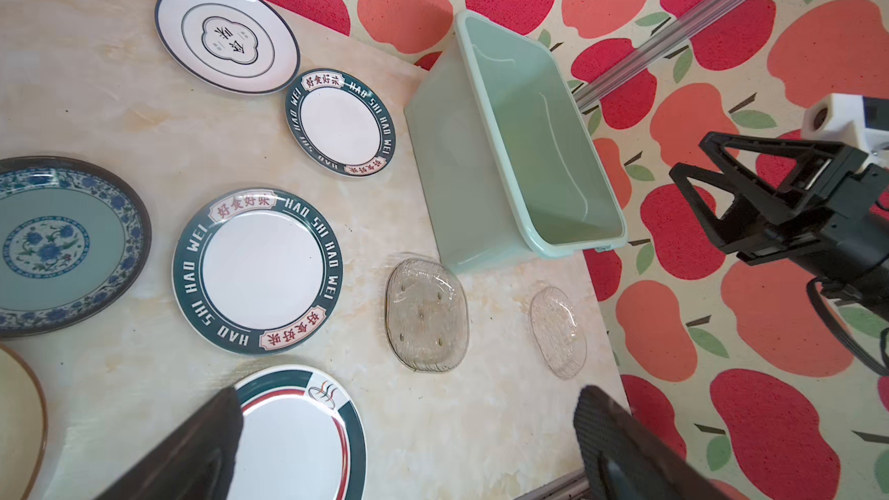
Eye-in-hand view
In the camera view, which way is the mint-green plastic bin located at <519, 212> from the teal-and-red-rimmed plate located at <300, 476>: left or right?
Right
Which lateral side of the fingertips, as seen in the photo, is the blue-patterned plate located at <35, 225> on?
Left
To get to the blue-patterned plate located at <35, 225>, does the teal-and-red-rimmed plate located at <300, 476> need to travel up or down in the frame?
Up
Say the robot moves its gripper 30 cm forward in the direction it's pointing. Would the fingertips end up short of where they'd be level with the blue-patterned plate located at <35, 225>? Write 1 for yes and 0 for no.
0
